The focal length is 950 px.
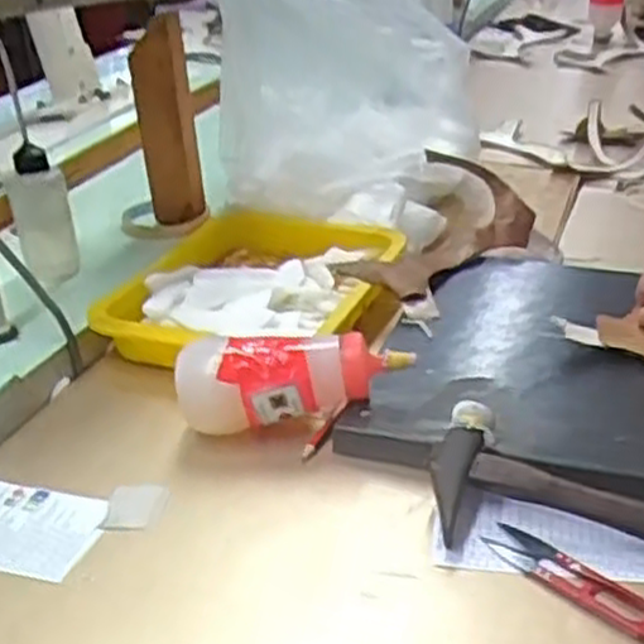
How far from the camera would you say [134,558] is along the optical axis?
1.804 feet

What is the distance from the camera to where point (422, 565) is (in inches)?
21.06

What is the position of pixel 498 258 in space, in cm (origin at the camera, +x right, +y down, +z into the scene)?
(15.7, -5.6, 84.4)

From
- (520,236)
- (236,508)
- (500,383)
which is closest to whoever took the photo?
(236,508)

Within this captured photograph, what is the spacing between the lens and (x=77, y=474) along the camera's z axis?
2.043 ft

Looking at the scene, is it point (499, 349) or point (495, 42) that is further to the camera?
point (495, 42)

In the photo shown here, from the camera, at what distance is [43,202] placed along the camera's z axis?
0.807 metres

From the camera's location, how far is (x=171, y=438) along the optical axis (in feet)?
2.077

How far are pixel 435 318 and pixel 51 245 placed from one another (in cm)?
33.0

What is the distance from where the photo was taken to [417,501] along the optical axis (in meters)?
0.586

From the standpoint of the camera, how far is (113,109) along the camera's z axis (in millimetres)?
1252

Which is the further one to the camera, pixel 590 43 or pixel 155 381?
pixel 590 43

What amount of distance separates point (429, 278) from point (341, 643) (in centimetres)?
36.8

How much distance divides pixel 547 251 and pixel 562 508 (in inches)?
15.03

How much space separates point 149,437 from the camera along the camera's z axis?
0.642 metres

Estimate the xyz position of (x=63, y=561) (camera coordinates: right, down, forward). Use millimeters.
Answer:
(-150, 140, 551)

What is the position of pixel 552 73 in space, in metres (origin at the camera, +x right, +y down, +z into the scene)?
(0.371, -0.397, 1.550)

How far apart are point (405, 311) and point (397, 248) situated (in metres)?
0.120

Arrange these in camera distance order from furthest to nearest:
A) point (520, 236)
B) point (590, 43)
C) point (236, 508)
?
point (590, 43) → point (520, 236) → point (236, 508)

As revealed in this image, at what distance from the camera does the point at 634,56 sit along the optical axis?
1.634 meters

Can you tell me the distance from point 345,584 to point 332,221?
0.440 metres

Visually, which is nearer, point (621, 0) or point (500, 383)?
point (500, 383)

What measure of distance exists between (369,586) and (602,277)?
41.3 centimetres
